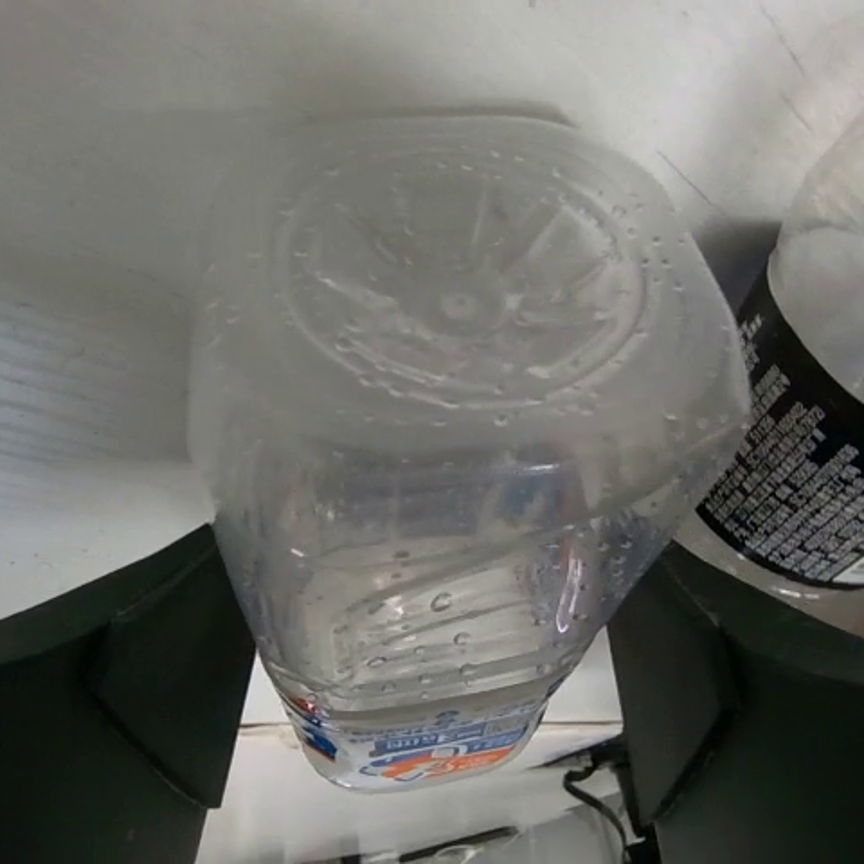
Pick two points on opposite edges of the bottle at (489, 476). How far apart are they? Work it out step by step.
Real size: about 9.6 cm
Edge pixels: (381, 121), (554, 689)
Size in pixels = sqrt((554 - 381)^2 + (689 - 121)^2) = 594 px
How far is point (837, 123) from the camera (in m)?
0.114
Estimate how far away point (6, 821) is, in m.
0.067
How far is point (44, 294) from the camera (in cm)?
11.1
